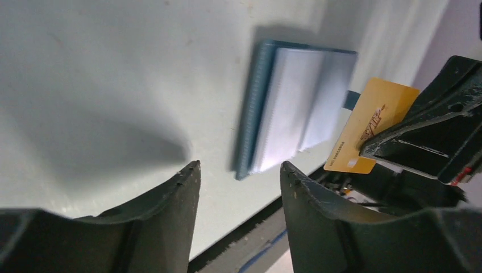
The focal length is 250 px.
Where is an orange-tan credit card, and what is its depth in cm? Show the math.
Location: (387, 98)
Opposite edges: (343, 171), (396, 83)
Apparent span = sqrt((396 - 343)^2 + (171 - 83)^2) = 103 px
Real span: about 8.5 cm
Depth = focal length * real span / apparent span = 250 * 8.5 / 103 = 20.6 cm
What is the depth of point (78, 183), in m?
0.109
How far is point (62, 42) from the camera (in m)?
0.085
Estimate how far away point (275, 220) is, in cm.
29.9
